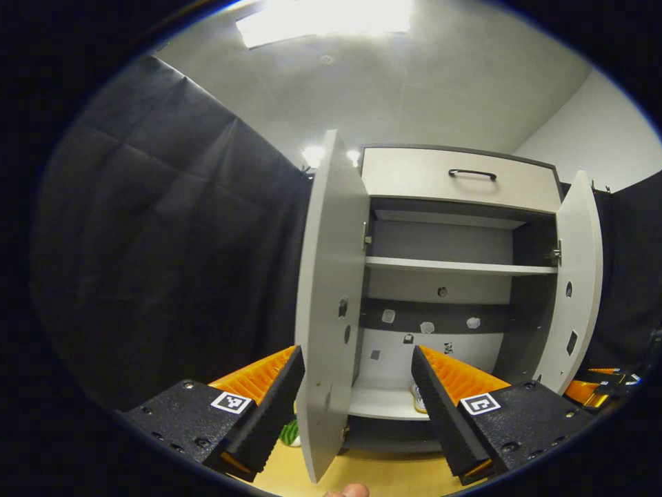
The estimated depth of the spot at <275, 328> from the camera is 0.817 m.
The spot at <265, 192> is at a depth of 0.824 m.
The depth of the bottom shelf at <381, 403> is 0.449 m.
The range from the camera to the spot at <480, 232> is 0.606 m.
The camera depth at the spot at <218, 384> is 0.077 m.
The range from the camera to the spot at <513, 258> is 0.545 m.
The spot at <514, 245> appears at a camera distance of 0.543 m.
The camera is separated from the spot at <238, 190> by 0.693 m.
